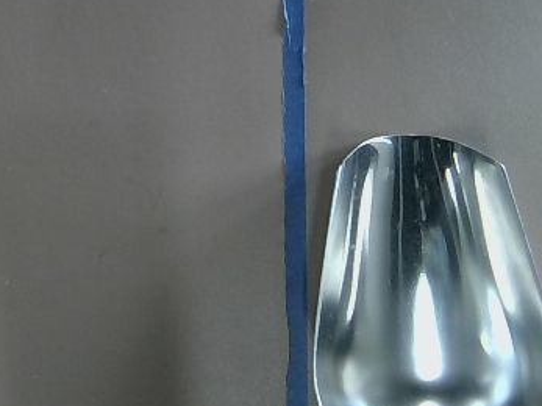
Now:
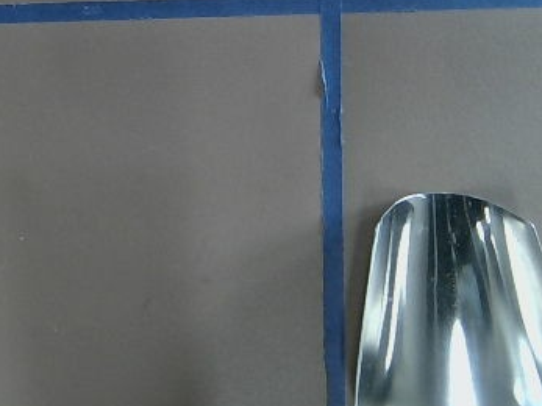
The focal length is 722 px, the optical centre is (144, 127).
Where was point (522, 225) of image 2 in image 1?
[492, 167]
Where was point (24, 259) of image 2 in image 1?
out of view
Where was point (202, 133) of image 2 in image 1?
[157, 75]
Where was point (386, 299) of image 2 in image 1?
[348, 247]
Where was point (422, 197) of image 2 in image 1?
[386, 140]
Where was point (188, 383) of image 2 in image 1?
[144, 336]
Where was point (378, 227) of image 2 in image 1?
[339, 172]
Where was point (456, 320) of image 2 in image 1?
[423, 268]
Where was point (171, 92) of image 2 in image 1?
[124, 32]
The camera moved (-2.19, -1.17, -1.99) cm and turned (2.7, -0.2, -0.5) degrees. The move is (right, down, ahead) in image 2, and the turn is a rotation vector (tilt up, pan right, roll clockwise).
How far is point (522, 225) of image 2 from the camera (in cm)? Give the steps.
In image 1: (492, 167)
Lens distortion: small
Without the rotation = (492, 167) rotated by (-2.7, 0.2, 0.5) degrees = (496, 204)
Parallax in x = 496 - 522 = -26 px
Pixels from centre = 496 - 144 = 352 px
Depth = (focal length × move right - pixels from centre × move ahead) / parallax = (722 × (-2.19) - 352 × (-1.99)) / (-26) = (-1581.18 - (-700.48)) / (-26) = -880.7 / (-26) = 33.9 cm
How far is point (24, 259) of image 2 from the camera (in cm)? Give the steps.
In image 1: out of view, so can't triangulate
Depth by eye ≈ 37.4 cm
